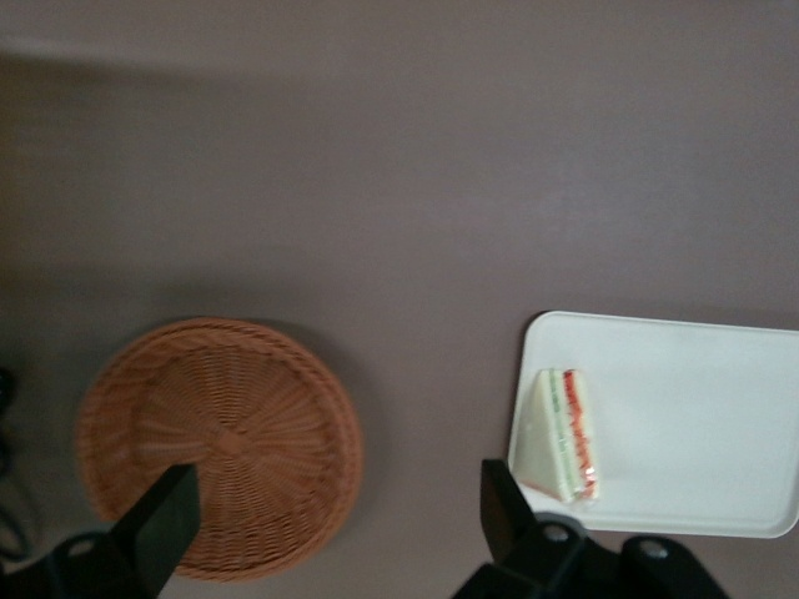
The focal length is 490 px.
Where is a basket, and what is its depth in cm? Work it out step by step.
Pixel: (219, 443)
Edges: (109, 365), (336, 530)
Size in the image = √((336 − 109)² + (530 − 365)²) = 281 px
Real size ≈ 29.1 cm
Depth = focal length × real size ÷ size in the image = 490 × 29.1 ÷ 281 = 50.7 cm
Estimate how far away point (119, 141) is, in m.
0.496
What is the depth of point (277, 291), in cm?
52.9
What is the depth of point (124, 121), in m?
0.494
